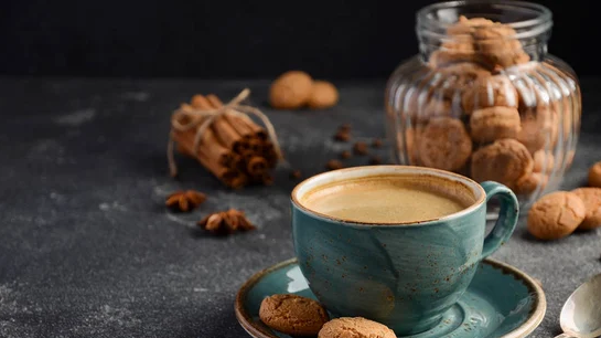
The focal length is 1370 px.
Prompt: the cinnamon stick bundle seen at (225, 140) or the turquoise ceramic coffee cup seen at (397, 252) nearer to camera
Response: turquoise ceramic coffee cup

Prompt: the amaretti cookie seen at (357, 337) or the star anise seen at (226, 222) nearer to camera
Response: amaretti cookie

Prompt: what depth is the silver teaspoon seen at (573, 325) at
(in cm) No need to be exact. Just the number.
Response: 67

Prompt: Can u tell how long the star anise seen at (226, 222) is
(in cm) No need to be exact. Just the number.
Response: 3

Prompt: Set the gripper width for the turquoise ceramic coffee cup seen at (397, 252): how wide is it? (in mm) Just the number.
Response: 99

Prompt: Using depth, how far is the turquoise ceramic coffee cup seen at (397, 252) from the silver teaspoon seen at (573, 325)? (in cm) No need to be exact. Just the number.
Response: 11

